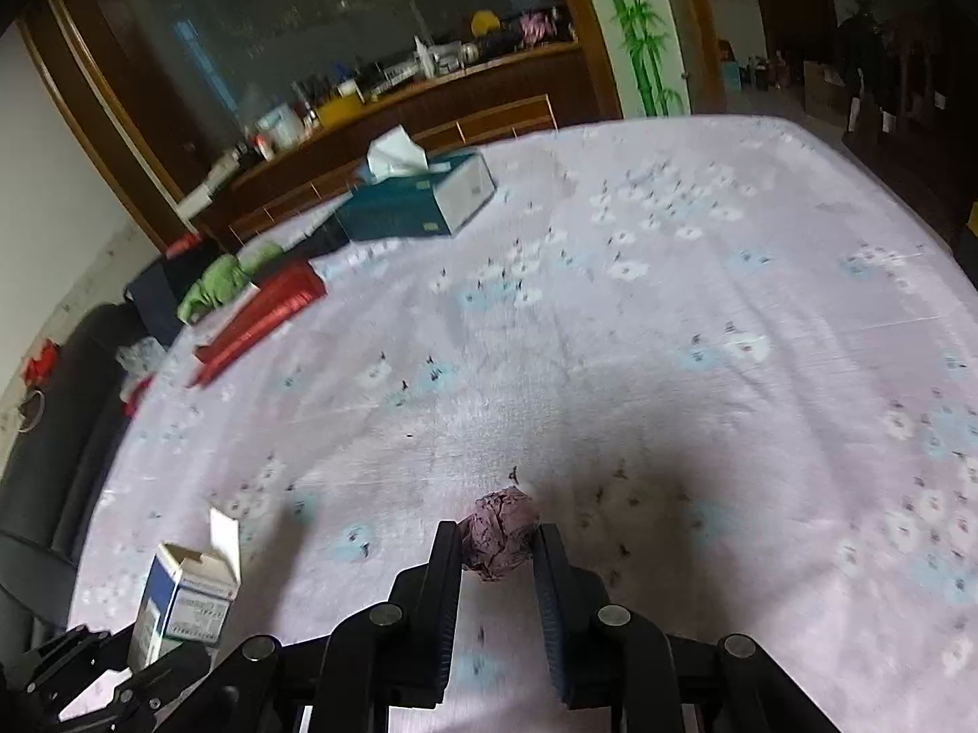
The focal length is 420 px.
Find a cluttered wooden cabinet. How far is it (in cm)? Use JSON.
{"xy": [392, 112], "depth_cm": 68.5}
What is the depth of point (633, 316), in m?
0.221
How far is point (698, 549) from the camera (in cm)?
14.4
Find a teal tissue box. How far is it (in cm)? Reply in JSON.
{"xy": [419, 204], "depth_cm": 31.8}
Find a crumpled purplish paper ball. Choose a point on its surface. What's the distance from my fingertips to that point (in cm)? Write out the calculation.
Where the fingertips would meet: at (496, 541), depth ≈ 12.9 cm
Crumpled purplish paper ball: at (501, 515), depth ≈ 13.2 cm
Forward = object depth − fingertip depth = 13.2 − 12.9 = 0.3 cm
Right of the fingertips ≈ 0.2 cm
Down from the fingertips ≈ -0.8 cm
Total distance = √(forward² + right² + down²) = √(0.3² + 0.2² + (-0.8)²) = 0.9 cm
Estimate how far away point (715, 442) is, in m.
0.165
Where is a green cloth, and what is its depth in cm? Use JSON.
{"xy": [221, 282], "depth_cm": 43.6}
